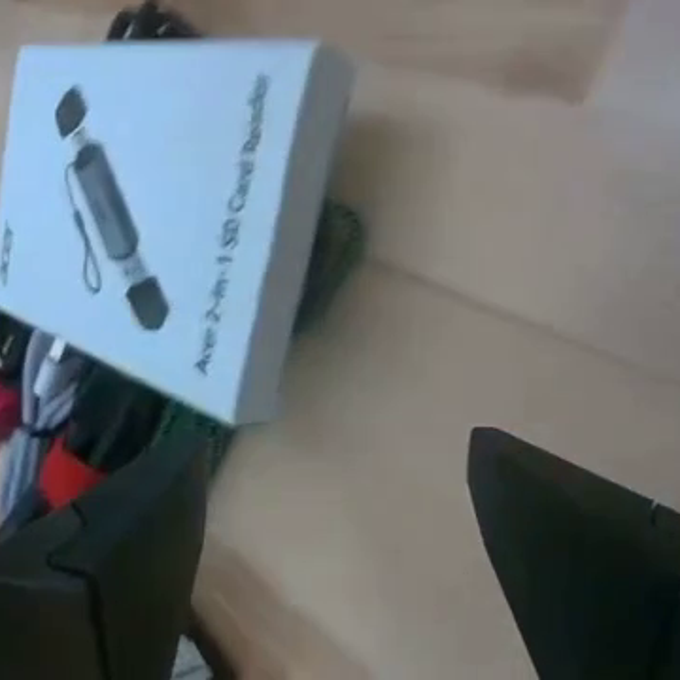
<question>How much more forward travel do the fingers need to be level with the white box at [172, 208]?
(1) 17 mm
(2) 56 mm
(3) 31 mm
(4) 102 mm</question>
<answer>(2)</answer>
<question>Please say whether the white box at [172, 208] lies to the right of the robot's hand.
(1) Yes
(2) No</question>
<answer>(2)</answer>
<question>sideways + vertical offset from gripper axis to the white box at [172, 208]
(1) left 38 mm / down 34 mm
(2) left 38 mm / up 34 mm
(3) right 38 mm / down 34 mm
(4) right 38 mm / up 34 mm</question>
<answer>(2)</answer>
